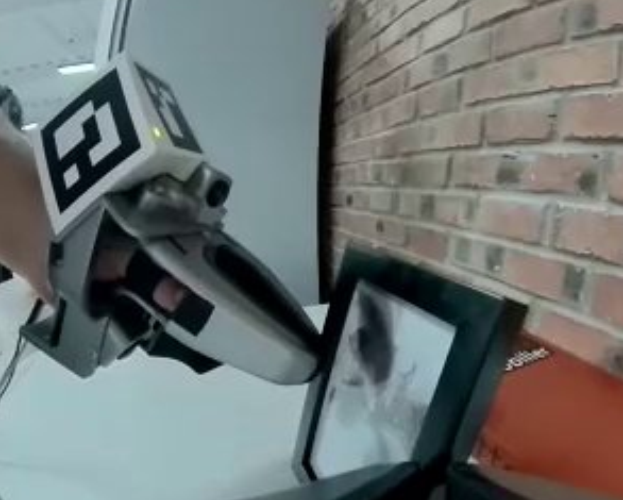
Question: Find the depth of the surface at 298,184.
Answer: 0.89 metres.

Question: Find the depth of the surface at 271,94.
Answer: 0.83 metres.

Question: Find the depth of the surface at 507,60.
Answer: 0.34 metres.

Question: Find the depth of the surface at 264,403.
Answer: 0.30 metres.

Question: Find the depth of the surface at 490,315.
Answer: 0.09 metres.

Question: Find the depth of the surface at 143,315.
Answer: 0.20 metres.

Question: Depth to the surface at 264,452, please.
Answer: 0.23 metres.

